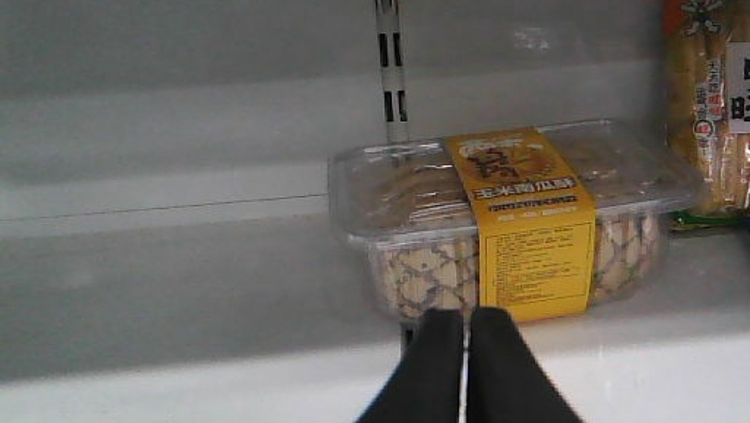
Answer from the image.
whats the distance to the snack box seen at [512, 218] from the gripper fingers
314 mm
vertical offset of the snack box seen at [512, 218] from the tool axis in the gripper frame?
down by 107 mm
